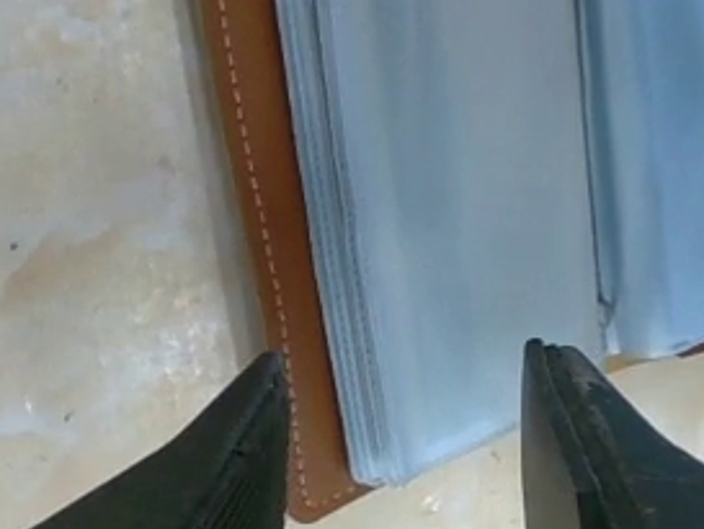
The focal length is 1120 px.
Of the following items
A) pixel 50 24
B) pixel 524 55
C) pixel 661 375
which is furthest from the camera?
pixel 661 375

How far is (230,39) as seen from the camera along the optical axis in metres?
0.179

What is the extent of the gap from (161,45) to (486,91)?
5.9 cm

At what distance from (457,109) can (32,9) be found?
74mm

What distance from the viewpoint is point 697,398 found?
0.891 feet

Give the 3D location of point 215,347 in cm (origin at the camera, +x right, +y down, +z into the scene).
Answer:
(-2.3, 1.4, 19.6)

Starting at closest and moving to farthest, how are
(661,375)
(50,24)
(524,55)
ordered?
1. (50,24)
2. (524,55)
3. (661,375)

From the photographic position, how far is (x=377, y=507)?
0.224 meters

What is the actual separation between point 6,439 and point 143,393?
0.90 inches

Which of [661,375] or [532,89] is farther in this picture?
[661,375]

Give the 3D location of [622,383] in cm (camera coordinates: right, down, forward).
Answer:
(6.3, 2.7, 25.4)

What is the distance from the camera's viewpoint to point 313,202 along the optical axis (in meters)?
0.190

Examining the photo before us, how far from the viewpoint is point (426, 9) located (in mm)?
190

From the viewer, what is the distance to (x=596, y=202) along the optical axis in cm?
22.4

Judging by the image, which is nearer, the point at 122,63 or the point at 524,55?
the point at 122,63

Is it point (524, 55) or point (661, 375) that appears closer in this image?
point (524, 55)

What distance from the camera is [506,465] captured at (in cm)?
24.0

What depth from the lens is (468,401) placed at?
0.214 meters

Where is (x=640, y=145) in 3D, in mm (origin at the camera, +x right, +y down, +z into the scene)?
(59, -24, 223)

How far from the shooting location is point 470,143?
7.93 inches

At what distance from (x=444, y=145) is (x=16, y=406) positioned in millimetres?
84

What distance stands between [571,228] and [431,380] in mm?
43
